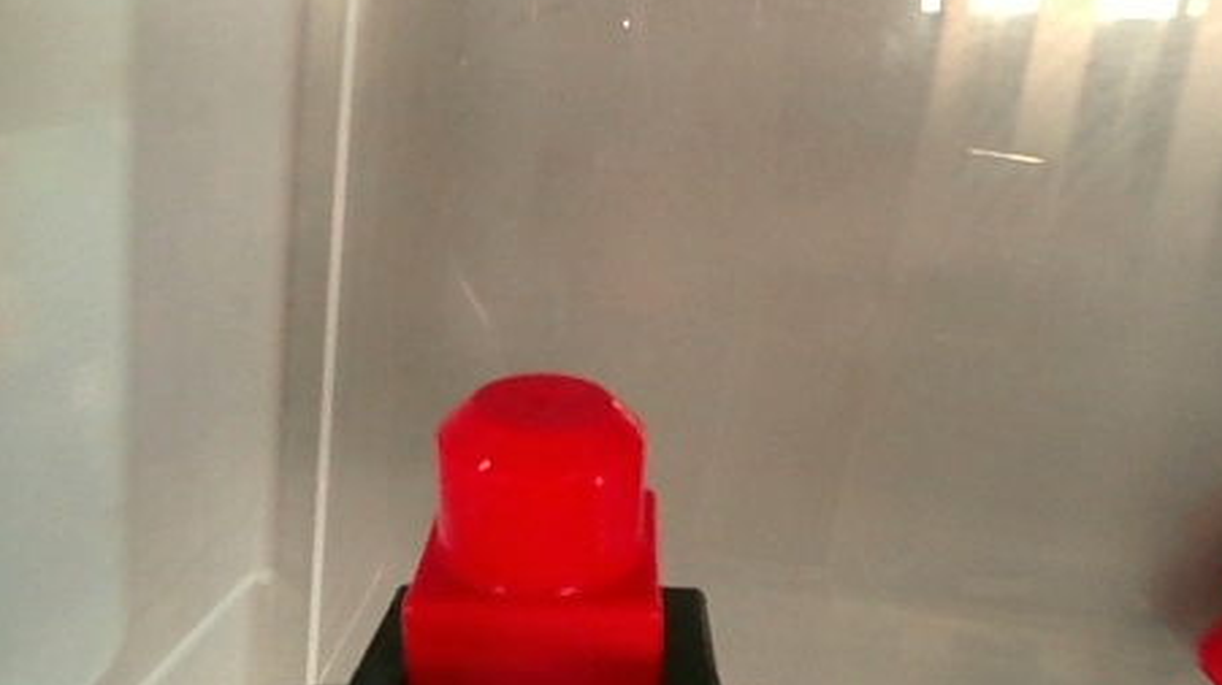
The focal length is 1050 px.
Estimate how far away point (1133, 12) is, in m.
0.24
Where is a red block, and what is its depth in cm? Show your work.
Pixel: (537, 651)
Endpoints: (402, 617), (665, 617)
Size in pixels = 665 − 402 = 263 px
Real size ≈ 3.1 cm
Distance = focal length × real size ÷ size in pixels = 1050 × 3.1 ÷ 263 = 12.4 cm
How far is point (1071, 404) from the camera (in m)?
0.27
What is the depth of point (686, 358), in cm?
27.0
